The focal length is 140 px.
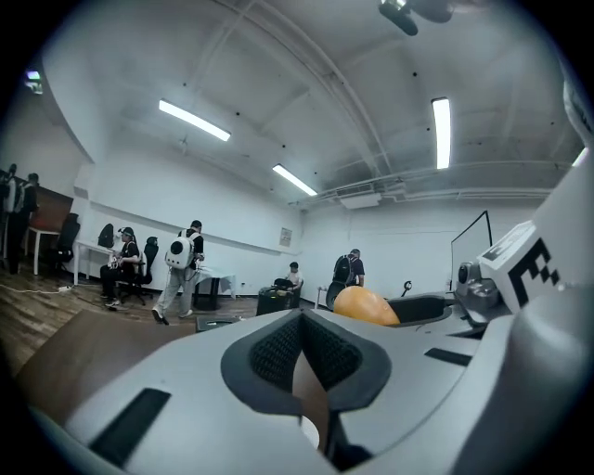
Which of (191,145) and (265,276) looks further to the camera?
(265,276)

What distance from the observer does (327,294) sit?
8.148 feet

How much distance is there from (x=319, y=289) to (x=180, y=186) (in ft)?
13.844

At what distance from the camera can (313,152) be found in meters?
2.973

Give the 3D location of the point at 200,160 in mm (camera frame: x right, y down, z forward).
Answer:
(-2610, -2057, 2994)

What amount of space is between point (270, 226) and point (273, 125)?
9.580ft

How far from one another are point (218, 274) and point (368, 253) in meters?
3.770

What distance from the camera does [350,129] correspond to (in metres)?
2.114

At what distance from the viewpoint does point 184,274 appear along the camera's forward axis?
1.851m

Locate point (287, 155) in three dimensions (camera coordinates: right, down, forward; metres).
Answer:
(-0.301, -2.047, 3.153)

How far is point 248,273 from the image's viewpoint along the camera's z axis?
13.114 feet

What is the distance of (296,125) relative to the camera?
2.311m

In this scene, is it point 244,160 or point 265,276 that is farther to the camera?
point 265,276

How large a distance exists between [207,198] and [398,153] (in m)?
4.721

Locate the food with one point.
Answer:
[365,305]

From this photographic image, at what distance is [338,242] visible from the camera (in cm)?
436.7

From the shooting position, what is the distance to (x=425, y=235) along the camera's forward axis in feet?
9.185

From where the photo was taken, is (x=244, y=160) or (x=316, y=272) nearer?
(x=244, y=160)
